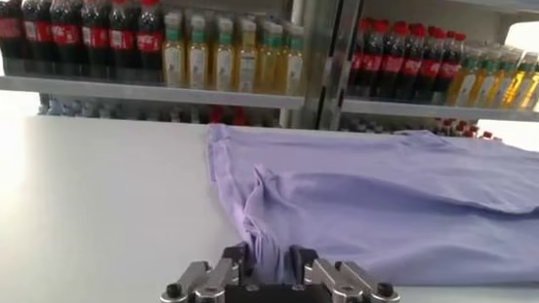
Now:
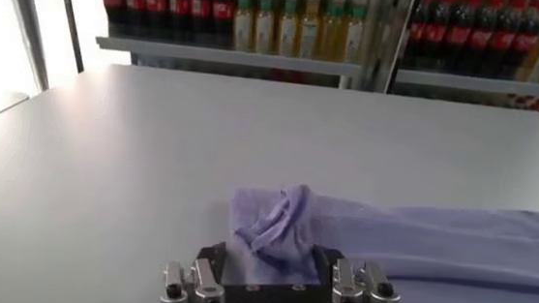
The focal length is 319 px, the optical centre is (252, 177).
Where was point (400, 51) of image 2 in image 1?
[343, 82]
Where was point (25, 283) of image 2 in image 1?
out of view
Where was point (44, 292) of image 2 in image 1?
out of view
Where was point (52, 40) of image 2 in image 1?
out of view
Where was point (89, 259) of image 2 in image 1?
out of view
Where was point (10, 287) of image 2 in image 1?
out of view
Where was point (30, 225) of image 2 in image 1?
out of view
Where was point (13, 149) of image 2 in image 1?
out of view
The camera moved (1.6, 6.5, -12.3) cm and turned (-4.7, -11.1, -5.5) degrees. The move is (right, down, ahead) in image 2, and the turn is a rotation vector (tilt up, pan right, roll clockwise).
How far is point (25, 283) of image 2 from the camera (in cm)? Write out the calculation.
In image 1: out of view, so can't triangulate
Depth ≈ 29.5 cm
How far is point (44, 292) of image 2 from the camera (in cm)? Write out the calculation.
In image 1: out of view, so can't triangulate
Depth ≈ 28.8 cm
